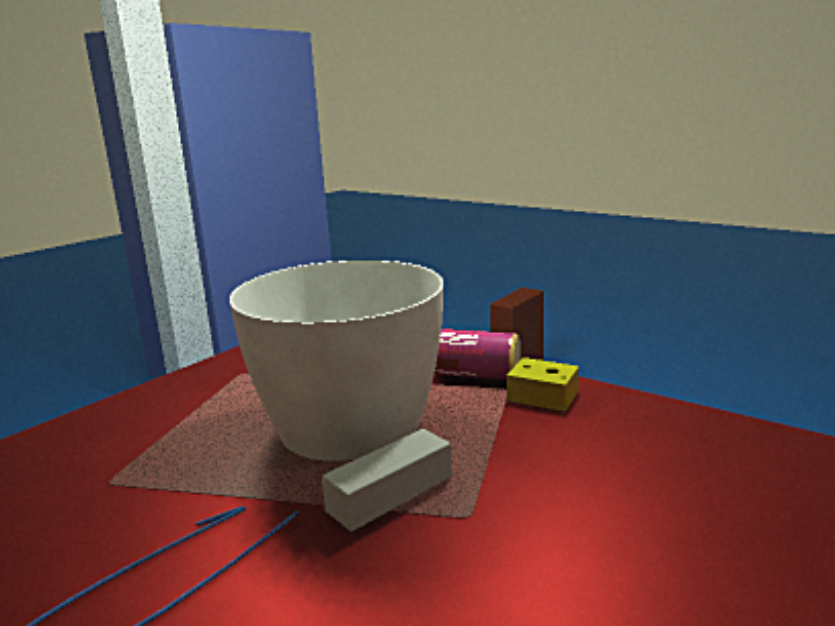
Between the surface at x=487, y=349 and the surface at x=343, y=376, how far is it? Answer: 277 millimetres
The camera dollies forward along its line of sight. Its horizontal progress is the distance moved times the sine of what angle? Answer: 71°
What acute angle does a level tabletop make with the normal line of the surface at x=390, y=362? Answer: 8°
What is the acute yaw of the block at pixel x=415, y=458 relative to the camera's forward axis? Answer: 52°
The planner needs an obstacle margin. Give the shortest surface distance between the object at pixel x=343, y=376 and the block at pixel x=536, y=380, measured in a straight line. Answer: 103 millimetres
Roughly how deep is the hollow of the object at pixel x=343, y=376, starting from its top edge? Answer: 178 millimetres
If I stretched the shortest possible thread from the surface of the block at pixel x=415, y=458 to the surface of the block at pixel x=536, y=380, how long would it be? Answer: 176 millimetres
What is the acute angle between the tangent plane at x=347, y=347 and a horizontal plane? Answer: 85°
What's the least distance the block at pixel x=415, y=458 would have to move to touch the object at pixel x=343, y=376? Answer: 33 millimetres
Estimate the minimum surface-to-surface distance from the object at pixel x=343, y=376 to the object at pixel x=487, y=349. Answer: 51 millimetres
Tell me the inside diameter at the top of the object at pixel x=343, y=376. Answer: 241 millimetres
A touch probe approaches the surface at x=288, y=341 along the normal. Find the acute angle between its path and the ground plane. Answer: 3°
